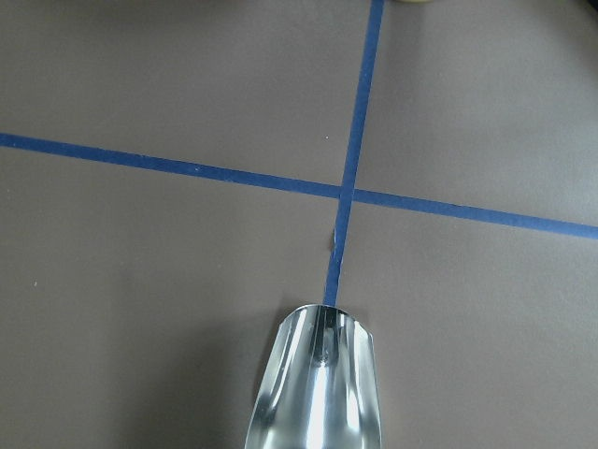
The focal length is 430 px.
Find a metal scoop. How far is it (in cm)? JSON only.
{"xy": [316, 402], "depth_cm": 31.7}
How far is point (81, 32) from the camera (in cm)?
33.1
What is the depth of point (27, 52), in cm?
32.9
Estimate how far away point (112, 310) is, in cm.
33.3
